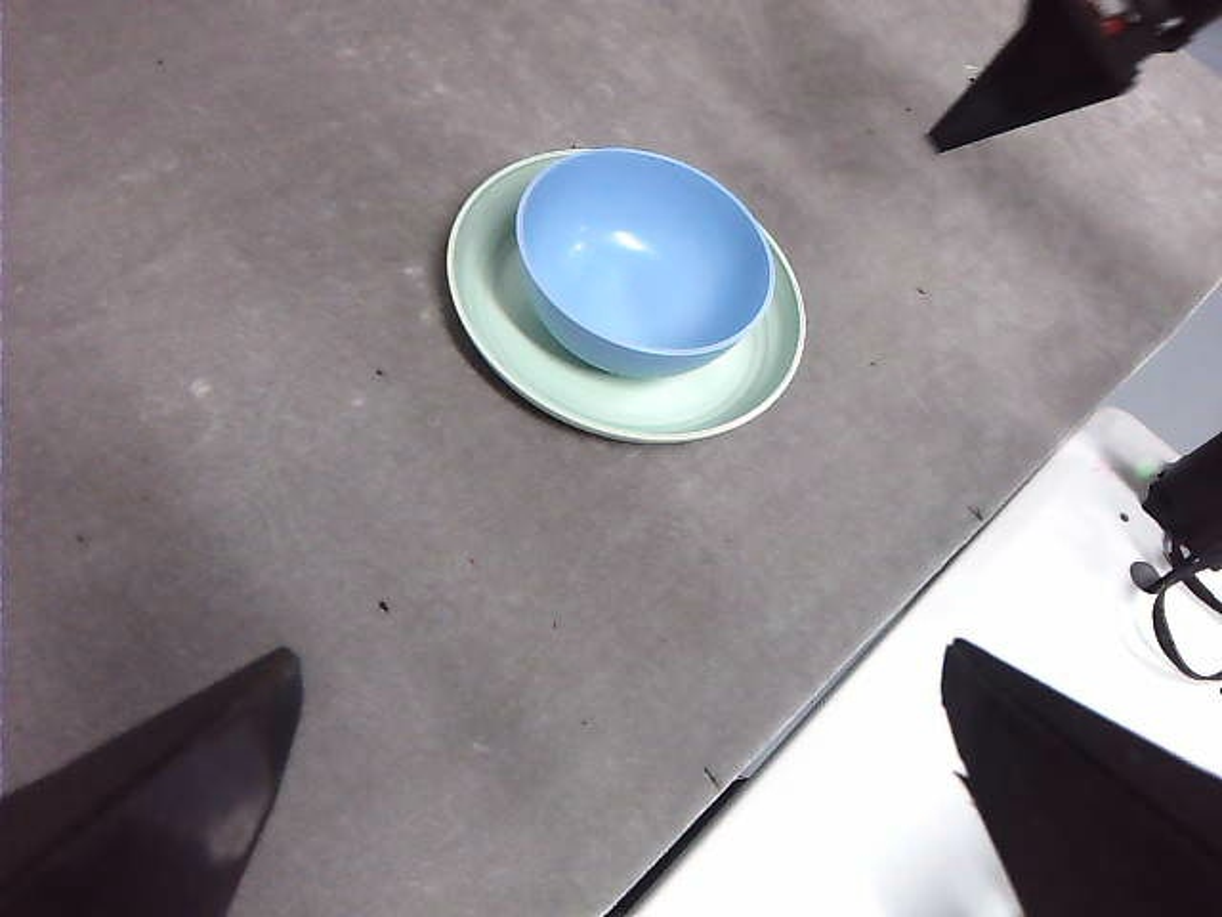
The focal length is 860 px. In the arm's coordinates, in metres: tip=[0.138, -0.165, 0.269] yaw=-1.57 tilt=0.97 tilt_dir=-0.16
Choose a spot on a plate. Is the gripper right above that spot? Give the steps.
Plate: at (701, 402)
Going straight down, the gripper lands at: (480, 905)
Error right in the picture ≈ 0.097 m
Error up in the picture ≈ 0.246 m
Picture right, in the arm's axes = (cos(yaw), sin(yaw)) = (cos(-1.57), sin(-1.57)) = (0.001, -1.000)
Picture up, in the arm's axes = (-sin(yaw), cos(yaw)) = (1.000, 0.001)
Move = error right * picture right + error up * picture up = 0.097 * (0.001, -1.000) + 0.246 * (1.000, 0.001) = (0.246, -0.097) m
Goal = tip + move = (0.138, -0.165) + (0.246, -0.097) = (0.384, -0.262) m
Distance to move = sqrt(0.246^2 + (-0.097)^2) = 0.264 m
Lined up (within 0.02 m)? 0.264 >= 0.02, so no
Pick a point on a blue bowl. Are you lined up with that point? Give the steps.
Blue bowl: at (646, 258)
Going straight down, the gripper lands at: (480, 905)
Error right in the picture ≈ 0.064 m
Error up in the picture ≈ 0.336 m
Picture right, in the arm's axes = (cos(yaw), sin(yaw)) = (cos(-1.57), sin(-1.57)) = (0.001, -1.000)
Picture up, in the arm's axes = (-sin(yaw), cos(yaw)) = (1.000, 0.001)
Move = error right * picture right + error up * picture up = 0.064 * (0.001, -1.000) + 0.336 * (1.000, 0.001) = (0.336, -0.064) m
Goal = tip + move = (0.138, -0.165) + (0.336, -0.064) = (0.474, -0.229) m
Distance to move = sqrt(0.336^2 + (-0.064)^2) = 0.342 m
Lined up (within 0.02 m)? 0.342 >= 0.02, so no
